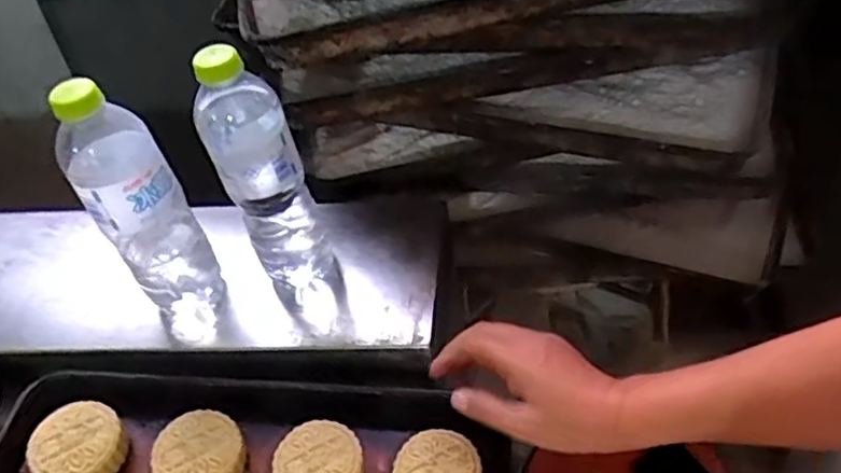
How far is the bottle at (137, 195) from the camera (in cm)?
56.0
